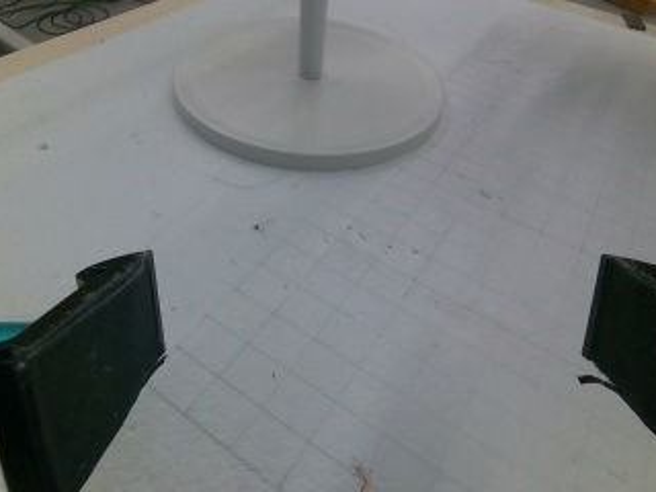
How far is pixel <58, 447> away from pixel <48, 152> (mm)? 274 millimetres.
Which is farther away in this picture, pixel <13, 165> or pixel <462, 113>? Pixel <462, 113>.
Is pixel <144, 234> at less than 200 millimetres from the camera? No.
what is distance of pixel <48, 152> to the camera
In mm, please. 280 millimetres.
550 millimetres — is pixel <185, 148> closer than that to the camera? Yes.
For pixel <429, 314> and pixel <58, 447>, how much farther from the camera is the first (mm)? 160 millimetres.
